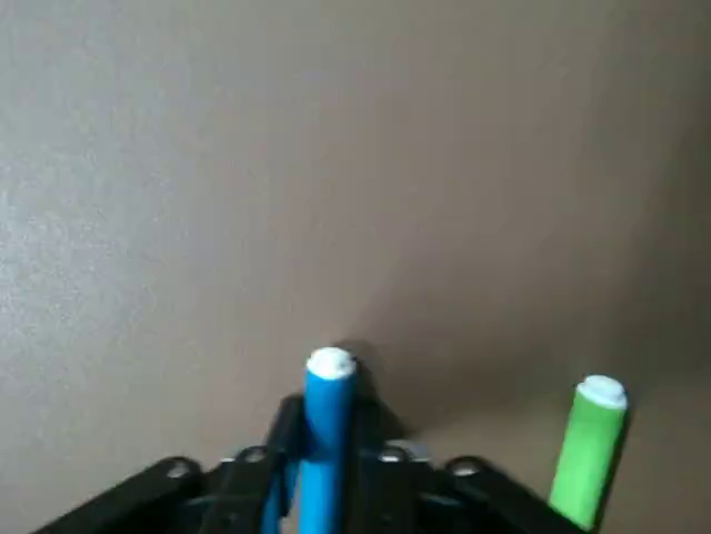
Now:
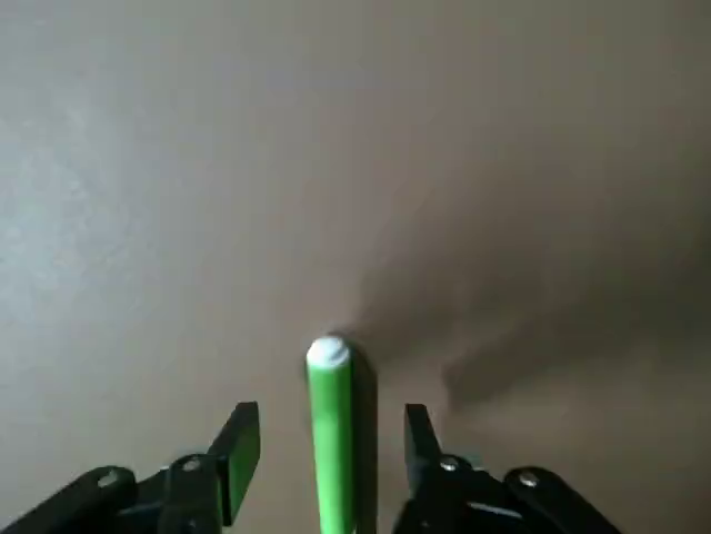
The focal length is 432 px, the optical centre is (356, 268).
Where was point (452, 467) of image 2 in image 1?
on the gripper
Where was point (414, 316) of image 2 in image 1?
[691, 365]
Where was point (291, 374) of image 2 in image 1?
[538, 421]
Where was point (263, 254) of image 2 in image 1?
[551, 285]
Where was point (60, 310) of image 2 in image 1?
[290, 329]
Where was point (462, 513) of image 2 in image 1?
on the gripper
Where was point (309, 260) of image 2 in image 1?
[597, 296]
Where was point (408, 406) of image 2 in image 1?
on the gripper
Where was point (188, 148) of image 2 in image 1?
[505, 165]
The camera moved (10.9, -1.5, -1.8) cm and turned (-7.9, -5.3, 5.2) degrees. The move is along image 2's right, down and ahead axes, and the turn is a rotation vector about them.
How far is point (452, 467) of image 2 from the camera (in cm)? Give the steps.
In image 1: it moves with the camera, so can't triangulate
Depth by eye ≈ 10.2 cm
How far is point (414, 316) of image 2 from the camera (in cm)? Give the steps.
In image 1: (691, 365)
Lens distortion: small
With the camera's turn undone = (691, 365) rotated by (7.9, 5.3, -5.2) degrees = (759, 275)
Disparity in x = 759 − 414 = 345 px
Pixels from centre = 759 − 356 = 403 px
Depth = (focal length × move right − pixels from centre × move ahead) ÷ disparity = (432 × 10.9 − 403 × (-1.8)) ÷ 345 = (4708.8 − (-725.4)) ÷ 345 = 5434.2 ÷ 345 = 15.8 cm
